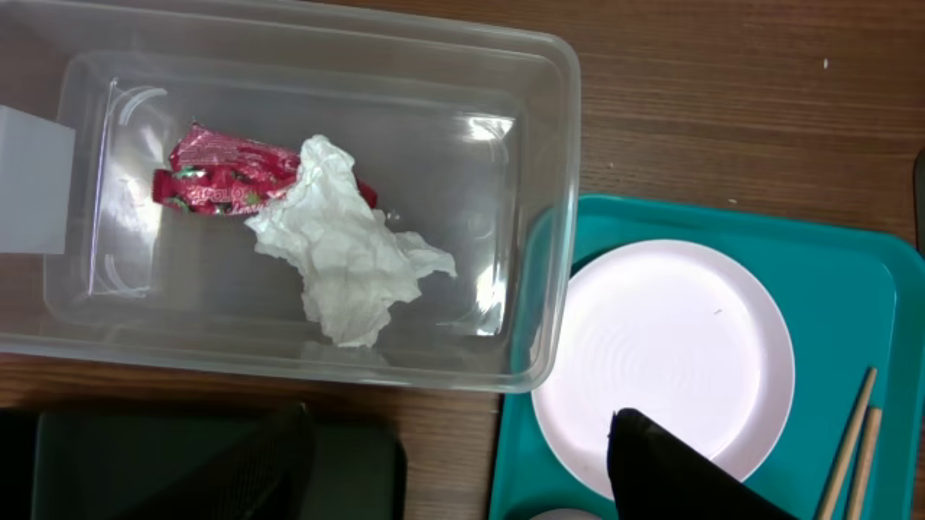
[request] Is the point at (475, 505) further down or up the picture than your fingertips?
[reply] down
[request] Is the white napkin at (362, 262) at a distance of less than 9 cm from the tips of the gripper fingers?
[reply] no
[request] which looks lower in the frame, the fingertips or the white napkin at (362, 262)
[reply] the fingertips
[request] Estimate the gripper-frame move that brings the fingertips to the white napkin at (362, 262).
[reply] left: 6.3 cm / down: 5.7 cm / forward: 19.1 cm
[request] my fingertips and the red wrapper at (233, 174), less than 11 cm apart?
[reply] no
